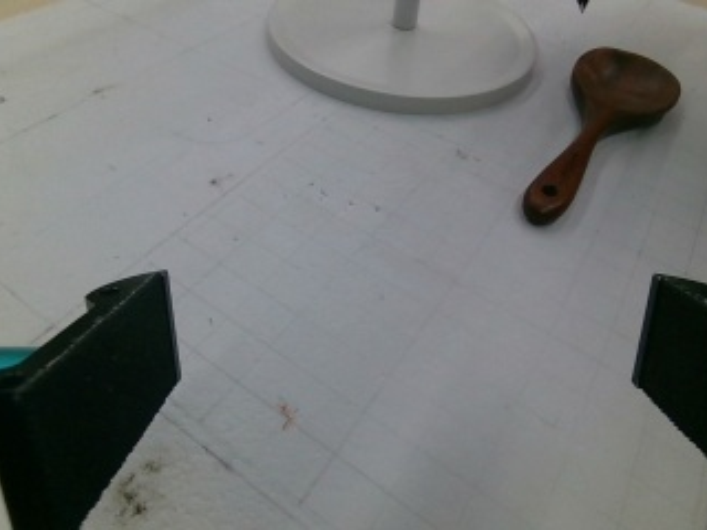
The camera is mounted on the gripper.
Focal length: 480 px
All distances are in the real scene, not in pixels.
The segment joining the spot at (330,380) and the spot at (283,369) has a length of 1.9 cm.
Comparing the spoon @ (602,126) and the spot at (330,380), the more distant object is the spoon @ (602,126).
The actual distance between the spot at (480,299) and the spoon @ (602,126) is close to 16.3 cm.
